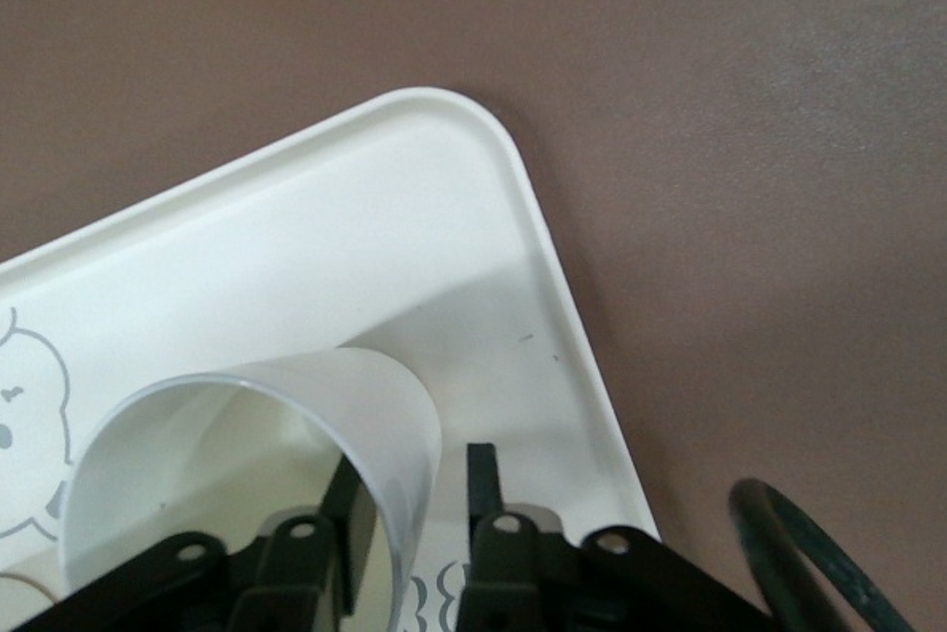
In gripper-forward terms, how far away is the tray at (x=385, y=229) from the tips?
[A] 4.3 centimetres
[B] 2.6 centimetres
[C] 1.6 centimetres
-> A
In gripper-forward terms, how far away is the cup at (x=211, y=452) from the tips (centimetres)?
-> 1.4 centimetres.
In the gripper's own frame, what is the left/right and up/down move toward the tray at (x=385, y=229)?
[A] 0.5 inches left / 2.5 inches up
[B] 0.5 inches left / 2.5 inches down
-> A
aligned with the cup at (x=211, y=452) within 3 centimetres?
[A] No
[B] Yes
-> A
